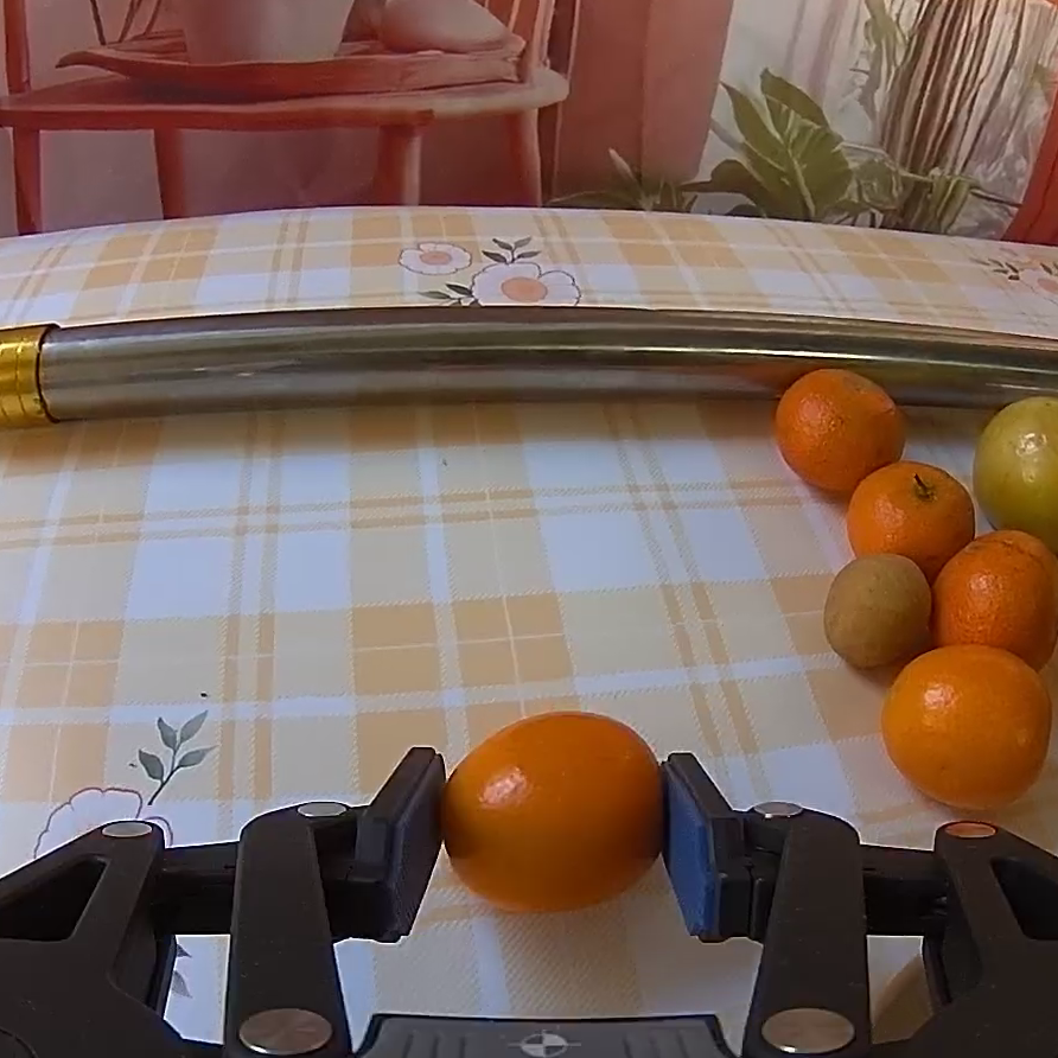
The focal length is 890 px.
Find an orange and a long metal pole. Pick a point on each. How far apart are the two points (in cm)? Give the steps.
Orange: pixel (552, 809), depth ~ 12.6 cm
Long metal pole: pixel (31, 376), depth ~ 22.0 cm
Offset across the image ~ 17.2 cm
Depth offset = 22.0 - 12.6 = 9.4 cm
Distance = sqrt(offset across the image**2 + depth offset**2) = sqrt(17.2**2 + 9.4**2) = 19.6 cm
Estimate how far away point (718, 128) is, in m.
0.617
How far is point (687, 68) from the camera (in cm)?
58.0
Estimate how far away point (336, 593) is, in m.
0.208
